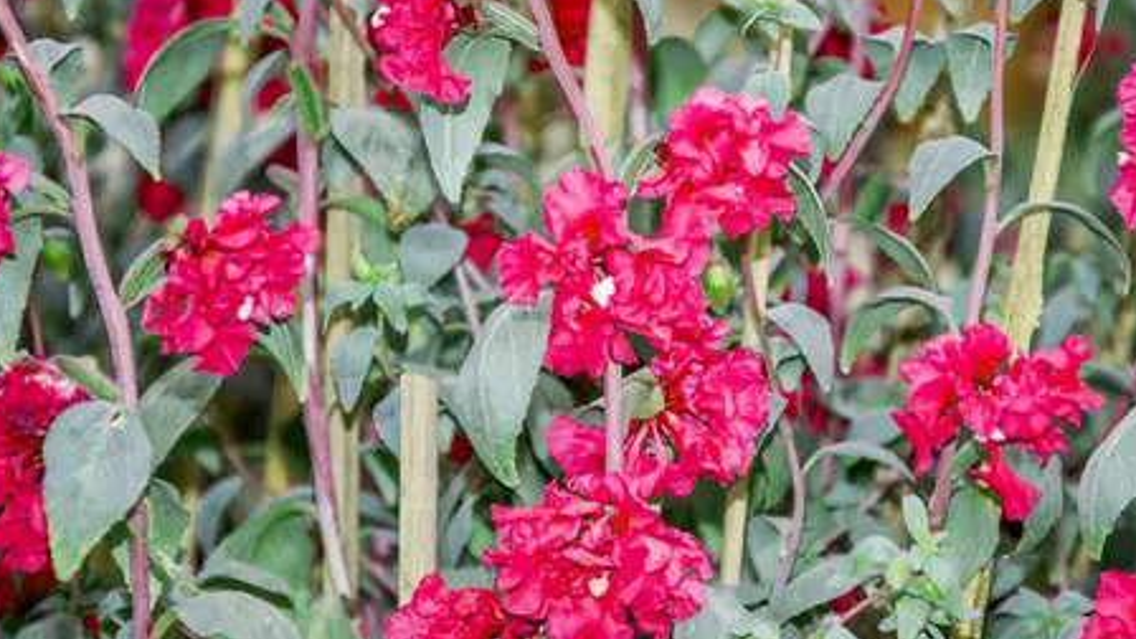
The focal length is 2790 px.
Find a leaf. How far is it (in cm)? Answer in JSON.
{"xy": [500, 384], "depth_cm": 66.6}
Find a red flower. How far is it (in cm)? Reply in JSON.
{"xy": [597, 566], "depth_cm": 64.0}
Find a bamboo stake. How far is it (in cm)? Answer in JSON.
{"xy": [767, 237], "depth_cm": 73.7}
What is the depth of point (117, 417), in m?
0.68
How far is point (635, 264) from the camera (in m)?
0.64
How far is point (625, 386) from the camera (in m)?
0.68
